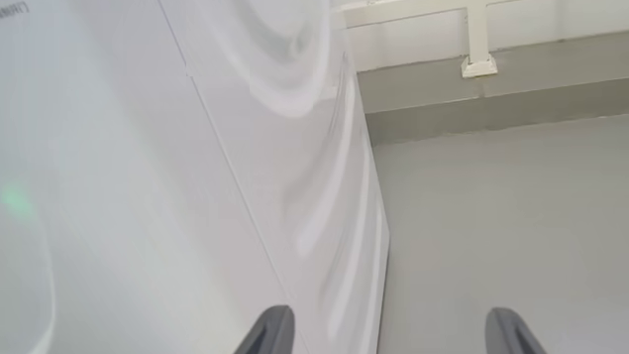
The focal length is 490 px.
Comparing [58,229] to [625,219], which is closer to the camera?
[58,229]

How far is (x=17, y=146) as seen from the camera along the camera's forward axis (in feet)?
0.718

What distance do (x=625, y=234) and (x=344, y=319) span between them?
1.388 feet

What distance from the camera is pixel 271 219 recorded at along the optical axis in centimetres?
30.9

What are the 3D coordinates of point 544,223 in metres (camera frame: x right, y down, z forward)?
(0.331, 0.065, 0.660)

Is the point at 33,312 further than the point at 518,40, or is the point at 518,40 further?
the point at 518,40

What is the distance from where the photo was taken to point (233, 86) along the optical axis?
27.9 cm

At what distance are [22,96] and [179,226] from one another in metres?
0.077

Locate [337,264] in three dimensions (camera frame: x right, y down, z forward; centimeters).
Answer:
(2.1, 7.9, 43.4)

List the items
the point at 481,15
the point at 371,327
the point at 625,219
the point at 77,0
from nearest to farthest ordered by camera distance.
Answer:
the point at 77,0
the point at 371,327
the point at 625,219
the point at 481,15

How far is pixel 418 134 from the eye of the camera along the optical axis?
0.933m

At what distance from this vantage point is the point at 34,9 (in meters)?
0.184

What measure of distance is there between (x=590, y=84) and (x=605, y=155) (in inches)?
5.84

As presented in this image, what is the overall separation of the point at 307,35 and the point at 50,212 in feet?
0.851

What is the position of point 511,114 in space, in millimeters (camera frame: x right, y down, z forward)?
(364, -116, 876)

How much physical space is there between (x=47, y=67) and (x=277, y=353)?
15.6 centimetres

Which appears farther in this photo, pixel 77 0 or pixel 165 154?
pixel 165 154

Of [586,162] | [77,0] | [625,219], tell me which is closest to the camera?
[77,0]

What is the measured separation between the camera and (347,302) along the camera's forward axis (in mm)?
454

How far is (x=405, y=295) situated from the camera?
0.624 meters

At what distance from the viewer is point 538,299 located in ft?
1.811

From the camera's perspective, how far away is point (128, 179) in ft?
0.710

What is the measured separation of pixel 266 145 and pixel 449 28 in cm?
78.6
